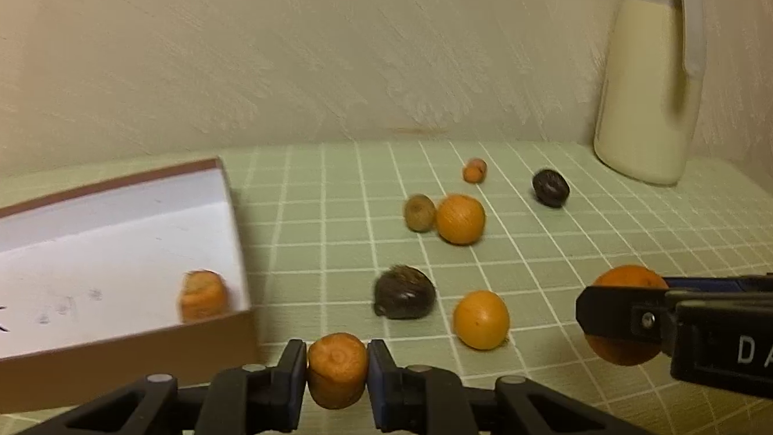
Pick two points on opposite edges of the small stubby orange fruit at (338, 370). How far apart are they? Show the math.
True size ≈ 2.6 cm
Endpoints: (338, 332), (338, 409)
Size in the image = 409 - 332 = 77 px
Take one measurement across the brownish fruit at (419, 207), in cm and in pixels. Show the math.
True size ≈ 3.1 cm
Endpoints: (419, 193), (419, 232)
Size in the image = 232 - 193 = 39 px
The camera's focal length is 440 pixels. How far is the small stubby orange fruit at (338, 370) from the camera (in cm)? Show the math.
Distance = focal length · true size / size in the image = 440 · 2.6 / 77 = 14.9 cm
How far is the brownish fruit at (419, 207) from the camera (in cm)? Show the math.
Distance = focal length · true size / size in the image = 440 · 3.1 / 39 = 35.0 cm
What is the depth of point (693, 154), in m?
0.537
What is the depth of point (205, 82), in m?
0.482
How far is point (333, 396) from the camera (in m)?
0.137
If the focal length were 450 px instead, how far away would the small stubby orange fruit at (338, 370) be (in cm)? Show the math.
Distance = focal length · true size / size in the image = 450 · 2.6 / 77 = 15.2 cm
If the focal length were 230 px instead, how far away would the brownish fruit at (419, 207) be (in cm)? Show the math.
Distance = focal length · true size / size in the image = 230 · 3.1 / 39 = 18.3 cm
